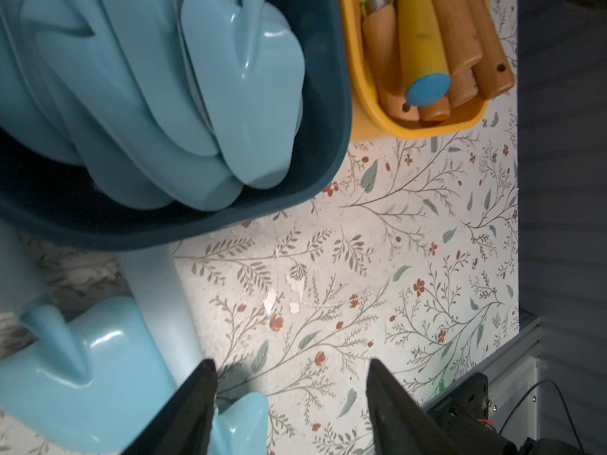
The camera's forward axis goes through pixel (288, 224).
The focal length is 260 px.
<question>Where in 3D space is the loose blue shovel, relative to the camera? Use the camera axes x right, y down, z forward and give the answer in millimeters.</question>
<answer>(-77, 40, 149)</answer>
